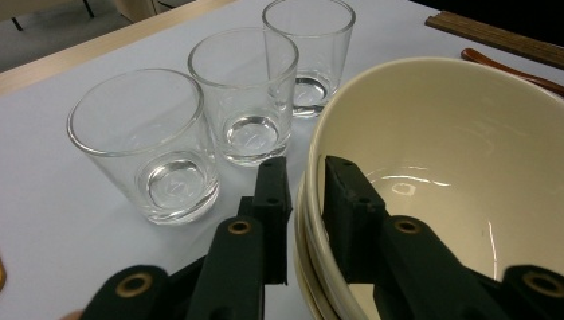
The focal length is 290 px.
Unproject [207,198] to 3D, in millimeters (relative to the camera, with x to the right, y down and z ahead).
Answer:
(-54, 28, 209)

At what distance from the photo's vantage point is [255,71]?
243 mm

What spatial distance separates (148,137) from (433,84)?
0.607 ft

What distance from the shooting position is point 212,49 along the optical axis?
0.212 m

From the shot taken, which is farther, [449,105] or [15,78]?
[15,78]

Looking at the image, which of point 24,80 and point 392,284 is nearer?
point 392,284

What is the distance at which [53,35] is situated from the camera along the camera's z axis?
174.6 centimetres

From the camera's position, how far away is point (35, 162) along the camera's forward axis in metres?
0.250

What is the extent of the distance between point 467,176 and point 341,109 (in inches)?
3.55

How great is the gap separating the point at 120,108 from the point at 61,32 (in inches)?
84.53

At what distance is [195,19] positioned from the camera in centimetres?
41.1

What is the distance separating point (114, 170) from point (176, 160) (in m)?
0.031

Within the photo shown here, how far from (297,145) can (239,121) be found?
0.074 meters

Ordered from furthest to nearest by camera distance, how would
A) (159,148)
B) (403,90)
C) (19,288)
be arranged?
1. (19,288)
2. (159,148)
3. (403,90)

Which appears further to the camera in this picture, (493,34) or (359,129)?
(493,34)

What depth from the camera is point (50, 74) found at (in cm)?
36.5

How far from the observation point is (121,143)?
0.193m

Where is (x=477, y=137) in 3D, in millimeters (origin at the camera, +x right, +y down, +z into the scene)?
(85, -10, 127)

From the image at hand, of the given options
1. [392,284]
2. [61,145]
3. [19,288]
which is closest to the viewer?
[392,284]

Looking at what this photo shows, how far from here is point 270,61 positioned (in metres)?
0.235

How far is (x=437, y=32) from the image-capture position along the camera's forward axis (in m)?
0.375

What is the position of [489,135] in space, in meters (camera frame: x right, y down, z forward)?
(0.087, -0.010, 0.122)

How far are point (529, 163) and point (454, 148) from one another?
0.029 metres
